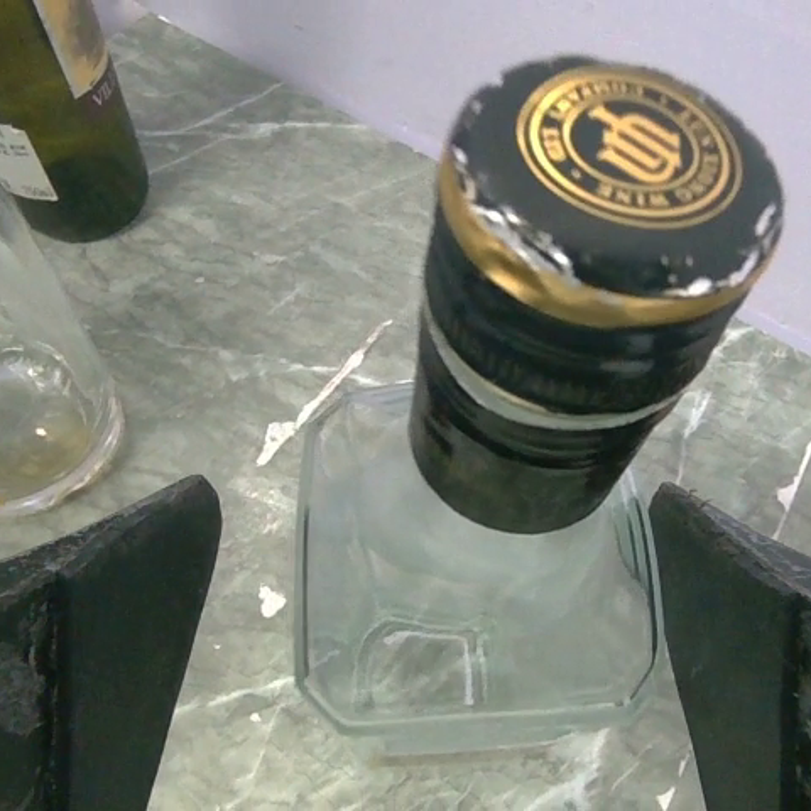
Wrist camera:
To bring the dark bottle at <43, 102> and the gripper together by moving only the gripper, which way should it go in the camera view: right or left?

left

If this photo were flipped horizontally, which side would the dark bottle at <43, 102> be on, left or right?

right

